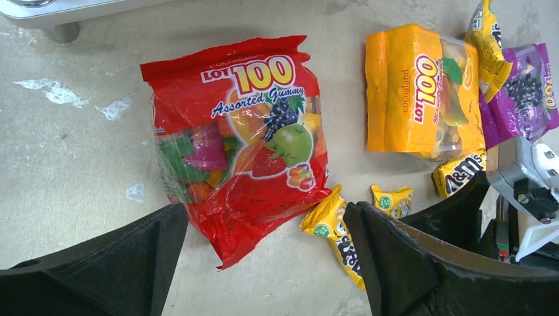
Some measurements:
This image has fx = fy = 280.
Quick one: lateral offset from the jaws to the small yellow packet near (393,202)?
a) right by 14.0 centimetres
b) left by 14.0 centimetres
a) right by 14.0 centimetres
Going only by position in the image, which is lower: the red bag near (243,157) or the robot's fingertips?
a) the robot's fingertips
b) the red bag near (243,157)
a) the robot's fingertips
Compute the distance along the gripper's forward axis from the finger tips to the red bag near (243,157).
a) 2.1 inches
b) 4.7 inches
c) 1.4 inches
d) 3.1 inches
a) 2.1 inches
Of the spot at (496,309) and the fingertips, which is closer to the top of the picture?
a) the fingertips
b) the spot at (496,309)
a) the fingertips
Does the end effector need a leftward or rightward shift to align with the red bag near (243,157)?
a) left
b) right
a) left
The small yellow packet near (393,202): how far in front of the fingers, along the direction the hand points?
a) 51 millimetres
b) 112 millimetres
b) 112 millimetres
